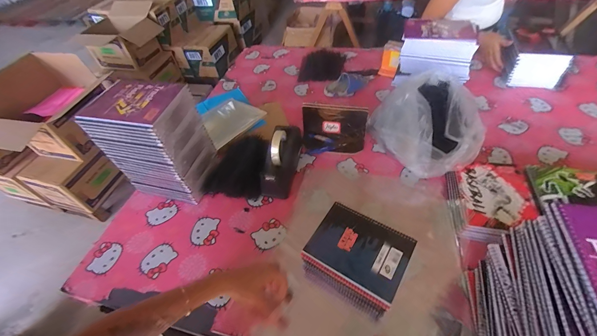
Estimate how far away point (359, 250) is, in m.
0.564
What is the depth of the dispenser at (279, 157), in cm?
76.5
